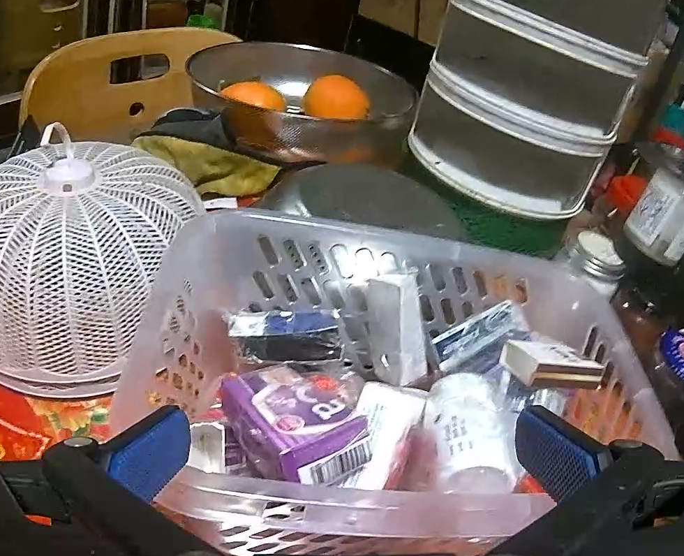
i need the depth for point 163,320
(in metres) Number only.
0.244
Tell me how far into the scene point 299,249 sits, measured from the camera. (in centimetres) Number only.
32.9
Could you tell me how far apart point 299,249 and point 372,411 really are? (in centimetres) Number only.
12.5
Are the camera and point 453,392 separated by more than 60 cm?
No.
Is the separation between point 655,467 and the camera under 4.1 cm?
No.
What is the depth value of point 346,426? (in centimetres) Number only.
21.6
